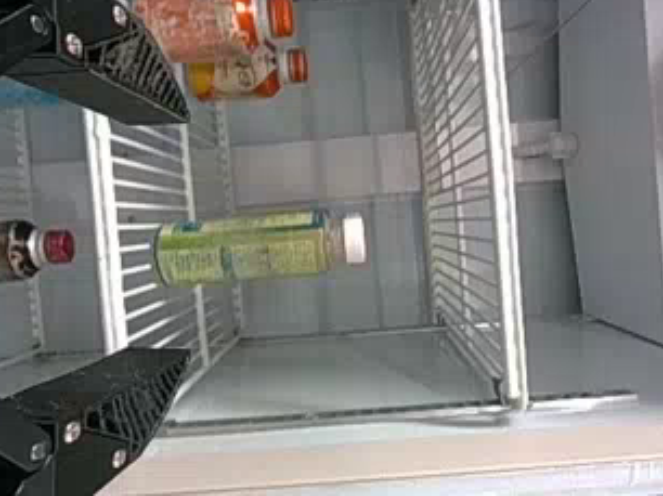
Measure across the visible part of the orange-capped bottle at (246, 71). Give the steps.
True size ≈ 13.0 cm
Edge pixels: (188, 76), (307, 67)
Size in pixels = √((307 - 188)² + (76 - 67)²) = 119 px
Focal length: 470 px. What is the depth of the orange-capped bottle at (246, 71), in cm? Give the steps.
Distance from the camera = focal length · true size / size in pixels = 470 · 13.0 / 119 = 51.3 cm
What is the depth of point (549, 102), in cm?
65.7
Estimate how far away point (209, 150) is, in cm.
65.6
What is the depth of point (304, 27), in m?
0.66
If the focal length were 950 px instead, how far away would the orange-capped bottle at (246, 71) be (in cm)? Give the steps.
Distance from the camera = focal length · true size / size in pixels = 950 · 13.0 / 119 = 103.8 cm
